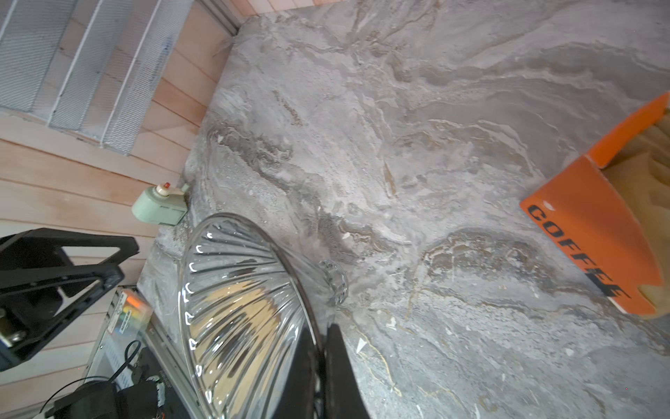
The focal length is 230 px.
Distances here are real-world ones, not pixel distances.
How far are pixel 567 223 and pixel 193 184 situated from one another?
63.1 cm

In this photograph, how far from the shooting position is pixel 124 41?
18.94 inches

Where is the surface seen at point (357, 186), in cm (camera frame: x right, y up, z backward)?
(5.6, 2.6, -34.8)

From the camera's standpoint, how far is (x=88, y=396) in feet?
1.17

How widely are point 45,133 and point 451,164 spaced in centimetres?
72.9

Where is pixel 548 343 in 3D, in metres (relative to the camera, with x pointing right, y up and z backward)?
(0.214, -0.120, -0.217)

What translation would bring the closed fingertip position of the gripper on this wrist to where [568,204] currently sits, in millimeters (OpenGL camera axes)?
(193, 51, -85)

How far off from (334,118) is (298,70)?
5.85 inches

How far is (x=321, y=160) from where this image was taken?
39.0 cm

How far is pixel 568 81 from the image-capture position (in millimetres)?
250

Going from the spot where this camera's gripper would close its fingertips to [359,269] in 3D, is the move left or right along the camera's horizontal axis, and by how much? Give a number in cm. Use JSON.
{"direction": "right", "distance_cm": 5.7}

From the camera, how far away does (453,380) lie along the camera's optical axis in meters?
0.25

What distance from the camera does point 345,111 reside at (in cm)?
38.6

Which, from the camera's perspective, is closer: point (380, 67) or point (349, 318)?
point (349, 318)

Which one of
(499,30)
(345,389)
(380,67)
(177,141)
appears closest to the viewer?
(345,389)

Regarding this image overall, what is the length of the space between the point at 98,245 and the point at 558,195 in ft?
1.32

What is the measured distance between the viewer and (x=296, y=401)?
0.06 m

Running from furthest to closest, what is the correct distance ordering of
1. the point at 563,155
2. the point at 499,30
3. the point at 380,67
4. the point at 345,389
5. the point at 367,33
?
the point at 367,33 > the point at 380,67 > the point at 499,30 > the point at 563,155 > the point at 345,389

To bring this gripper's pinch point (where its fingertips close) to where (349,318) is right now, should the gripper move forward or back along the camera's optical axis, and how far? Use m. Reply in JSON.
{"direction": "forward", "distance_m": 0.218}

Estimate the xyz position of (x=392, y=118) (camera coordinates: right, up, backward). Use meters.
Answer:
(0.107, 0.120, -0.342)

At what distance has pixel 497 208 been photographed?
10.13 inches

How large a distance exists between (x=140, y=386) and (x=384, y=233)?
50.9 cm

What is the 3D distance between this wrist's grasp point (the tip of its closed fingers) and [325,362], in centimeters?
2.1

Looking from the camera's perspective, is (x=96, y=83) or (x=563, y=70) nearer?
(x=563, y=70)

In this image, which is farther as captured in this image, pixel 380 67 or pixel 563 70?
pixel 380 67

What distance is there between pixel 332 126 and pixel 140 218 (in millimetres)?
435

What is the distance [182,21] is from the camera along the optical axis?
47.0 centimetres
